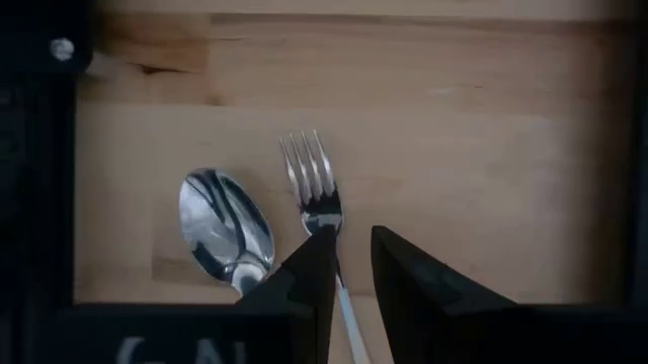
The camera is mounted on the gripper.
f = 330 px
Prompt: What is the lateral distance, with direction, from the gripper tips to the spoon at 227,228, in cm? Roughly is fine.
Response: Close to 6 cm left.

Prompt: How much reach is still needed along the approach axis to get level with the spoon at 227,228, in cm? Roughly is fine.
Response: The spoon at 227,228: 5 cm.

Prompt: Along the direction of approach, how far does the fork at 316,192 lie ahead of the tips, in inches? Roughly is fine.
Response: Still 2 in.

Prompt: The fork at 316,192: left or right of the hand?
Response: I'm going with left.

